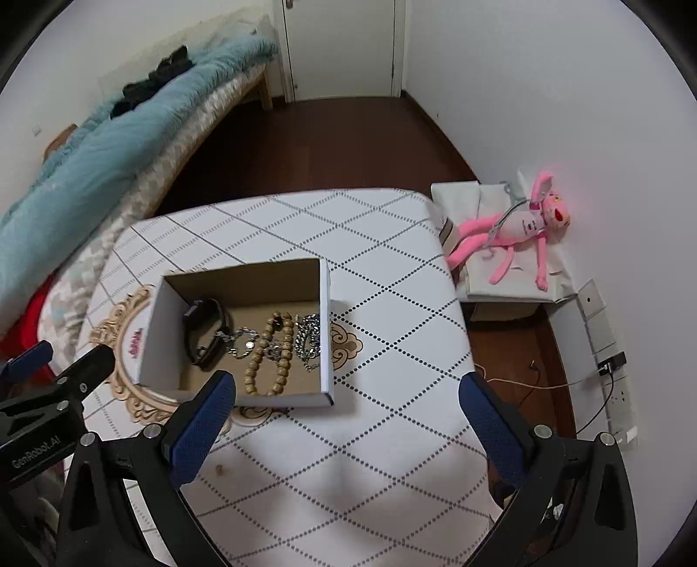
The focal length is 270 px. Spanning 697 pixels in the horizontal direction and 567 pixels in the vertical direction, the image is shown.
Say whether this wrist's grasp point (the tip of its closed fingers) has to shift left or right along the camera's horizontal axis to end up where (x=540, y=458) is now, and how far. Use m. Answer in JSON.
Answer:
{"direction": "right", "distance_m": 0.053}

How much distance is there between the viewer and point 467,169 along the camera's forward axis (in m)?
1.05

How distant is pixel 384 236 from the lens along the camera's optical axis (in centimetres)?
33.9

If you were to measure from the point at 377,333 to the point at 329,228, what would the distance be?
0.16 m

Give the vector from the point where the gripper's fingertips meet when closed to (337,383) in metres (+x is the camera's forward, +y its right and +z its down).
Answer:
(0.119, -0.010, 0.047)

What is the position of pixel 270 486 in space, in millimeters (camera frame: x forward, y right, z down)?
(195, -71, 175)

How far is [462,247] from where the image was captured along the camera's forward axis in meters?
0.61

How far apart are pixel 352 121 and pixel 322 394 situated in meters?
1.72

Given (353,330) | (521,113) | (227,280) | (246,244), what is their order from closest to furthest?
(227,280) < (353,330) < (246,244) < (521,113)

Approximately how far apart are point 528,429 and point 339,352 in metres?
0.21

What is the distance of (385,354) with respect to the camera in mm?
260

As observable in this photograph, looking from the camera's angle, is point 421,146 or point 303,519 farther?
point 421,146

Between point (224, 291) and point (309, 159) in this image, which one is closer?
point (224, 291)

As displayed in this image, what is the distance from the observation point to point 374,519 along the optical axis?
0.18 metres

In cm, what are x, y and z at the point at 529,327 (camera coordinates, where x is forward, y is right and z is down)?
(71.5, 58.4, 10.1)

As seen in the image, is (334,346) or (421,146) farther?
(421,146)

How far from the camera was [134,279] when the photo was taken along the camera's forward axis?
32.0cm

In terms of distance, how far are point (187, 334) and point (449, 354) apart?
0.28 metres

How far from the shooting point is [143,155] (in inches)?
17.01

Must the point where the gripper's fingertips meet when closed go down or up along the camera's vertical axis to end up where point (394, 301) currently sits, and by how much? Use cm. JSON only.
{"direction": "up", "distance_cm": 3.1}

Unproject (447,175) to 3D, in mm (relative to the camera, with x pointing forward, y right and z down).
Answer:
(1131, 482, -574)

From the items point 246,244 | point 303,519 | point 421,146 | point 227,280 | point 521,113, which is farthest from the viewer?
point 421,146

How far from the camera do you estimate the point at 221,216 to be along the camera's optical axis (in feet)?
1.22

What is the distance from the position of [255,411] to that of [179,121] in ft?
2.71

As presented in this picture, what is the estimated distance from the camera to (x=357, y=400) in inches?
9.38

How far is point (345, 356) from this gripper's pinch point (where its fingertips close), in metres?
0.13

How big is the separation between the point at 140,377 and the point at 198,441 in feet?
0.58
